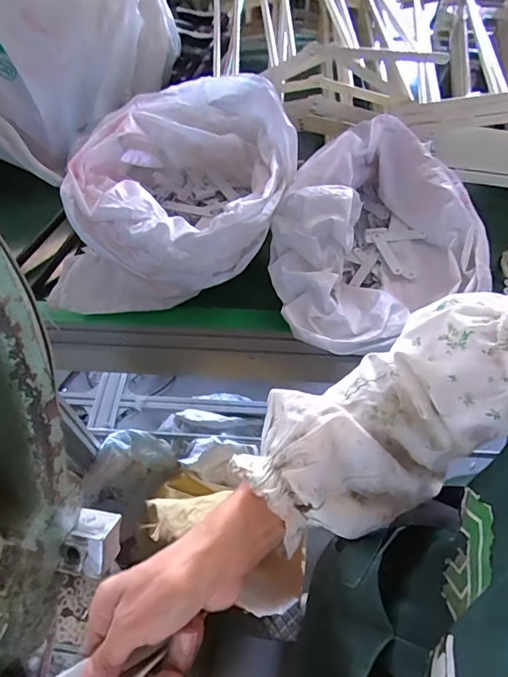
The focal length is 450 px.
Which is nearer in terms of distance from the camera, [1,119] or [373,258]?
[373,258]

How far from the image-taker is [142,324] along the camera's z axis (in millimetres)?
720

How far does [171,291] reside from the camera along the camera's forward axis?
679 millimetres

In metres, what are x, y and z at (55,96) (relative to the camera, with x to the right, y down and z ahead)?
(-0.389, -0.473, 0.877)

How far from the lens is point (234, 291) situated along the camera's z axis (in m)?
0.86

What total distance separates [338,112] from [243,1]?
0.64m

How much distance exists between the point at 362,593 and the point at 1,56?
1042mm

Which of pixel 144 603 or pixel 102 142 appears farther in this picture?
pixel 102 142

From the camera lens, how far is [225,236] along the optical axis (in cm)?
60.1

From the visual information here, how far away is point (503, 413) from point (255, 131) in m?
0.66

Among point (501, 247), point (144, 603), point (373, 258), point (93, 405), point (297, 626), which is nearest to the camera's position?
point (144, 603)

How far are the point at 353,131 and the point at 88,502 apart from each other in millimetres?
1157

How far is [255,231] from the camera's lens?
63.1 centimetres

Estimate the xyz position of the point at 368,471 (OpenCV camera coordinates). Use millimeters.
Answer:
(81, 94, 317)

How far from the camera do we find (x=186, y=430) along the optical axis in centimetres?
134.8

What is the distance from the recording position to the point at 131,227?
57.6 cm

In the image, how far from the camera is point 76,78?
872 mm

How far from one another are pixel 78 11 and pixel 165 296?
58.8cm

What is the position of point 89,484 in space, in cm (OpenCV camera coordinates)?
(-47.1, 41.8, 128.3)

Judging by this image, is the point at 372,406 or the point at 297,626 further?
the point at 297,626

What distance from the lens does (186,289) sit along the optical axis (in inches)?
26.59

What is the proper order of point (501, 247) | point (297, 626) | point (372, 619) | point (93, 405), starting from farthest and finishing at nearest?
point (93, 405) → point (297, 626) → point (501, 247) → point (372, 619)

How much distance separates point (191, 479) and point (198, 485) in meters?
0.03
